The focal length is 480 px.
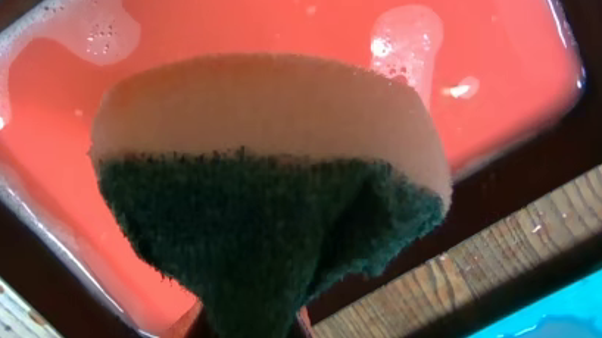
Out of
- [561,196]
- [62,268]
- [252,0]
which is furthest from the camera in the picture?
[561,196]

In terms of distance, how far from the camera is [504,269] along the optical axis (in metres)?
0.283

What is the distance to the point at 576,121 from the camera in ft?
0.769

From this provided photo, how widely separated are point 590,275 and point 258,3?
239 mm

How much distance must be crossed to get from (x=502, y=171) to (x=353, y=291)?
0.090 metres

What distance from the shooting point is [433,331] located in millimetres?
293

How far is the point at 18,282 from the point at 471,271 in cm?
23.1

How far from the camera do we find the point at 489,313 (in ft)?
0.966

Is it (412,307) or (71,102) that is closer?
(71,102)

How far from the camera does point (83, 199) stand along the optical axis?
8.56 inches

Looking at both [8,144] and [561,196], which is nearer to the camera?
[8,144]

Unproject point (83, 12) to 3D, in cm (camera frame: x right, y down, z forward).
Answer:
(-8.9, -6.4, 18.4)

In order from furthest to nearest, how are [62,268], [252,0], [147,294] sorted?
[147,294], [62,268], [252,0]

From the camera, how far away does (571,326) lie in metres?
0.303

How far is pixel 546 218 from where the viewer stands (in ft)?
0.896

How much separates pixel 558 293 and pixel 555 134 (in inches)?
4.16

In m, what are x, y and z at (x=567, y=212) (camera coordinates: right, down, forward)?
(0.141, 0.023, 0.273)

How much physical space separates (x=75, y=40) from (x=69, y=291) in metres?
0.119

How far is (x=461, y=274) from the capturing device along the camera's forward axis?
0.917ft

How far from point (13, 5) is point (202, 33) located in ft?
0.238

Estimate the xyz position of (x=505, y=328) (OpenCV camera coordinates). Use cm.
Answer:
(11.8, 9.3, 29.6)

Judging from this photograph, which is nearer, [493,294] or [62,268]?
[62,268]

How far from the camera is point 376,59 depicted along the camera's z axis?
0.215 metres
